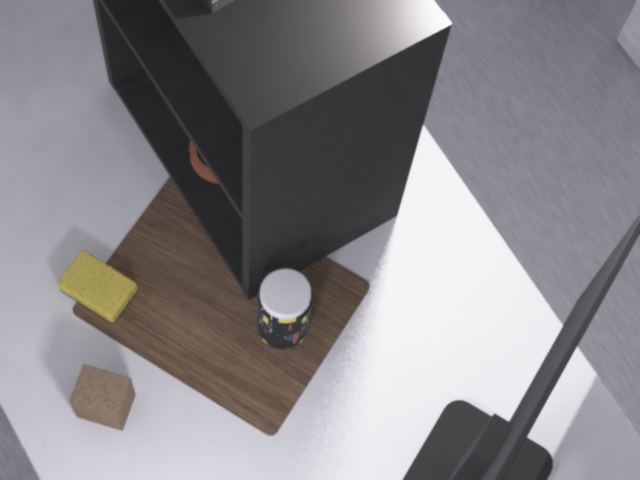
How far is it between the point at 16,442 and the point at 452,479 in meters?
1.303

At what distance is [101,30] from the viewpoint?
1802 millimetres

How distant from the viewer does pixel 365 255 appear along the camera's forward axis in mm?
1875

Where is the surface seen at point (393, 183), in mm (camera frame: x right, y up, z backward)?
(101, 78, -1761)

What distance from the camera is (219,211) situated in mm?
1868

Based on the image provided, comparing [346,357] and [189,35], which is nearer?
[189,35]

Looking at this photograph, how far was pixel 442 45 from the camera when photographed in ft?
4.735

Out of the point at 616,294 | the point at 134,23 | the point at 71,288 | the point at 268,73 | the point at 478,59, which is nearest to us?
the point at 268,73

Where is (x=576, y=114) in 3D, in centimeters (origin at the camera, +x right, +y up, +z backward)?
(60.6, 29.6, -302.1)

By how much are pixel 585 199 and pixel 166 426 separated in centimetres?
147.6

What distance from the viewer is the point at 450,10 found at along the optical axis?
311.0 cm

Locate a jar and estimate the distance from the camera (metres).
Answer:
(284, 308), 1.684 metres

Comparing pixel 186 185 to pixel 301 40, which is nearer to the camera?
pixel 301 40

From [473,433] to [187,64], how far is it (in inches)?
25.11

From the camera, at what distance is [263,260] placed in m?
1.724

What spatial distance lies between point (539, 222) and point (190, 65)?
1427 mm

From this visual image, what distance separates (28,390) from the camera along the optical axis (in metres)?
1.771

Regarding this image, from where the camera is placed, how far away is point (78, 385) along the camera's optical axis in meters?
1.689
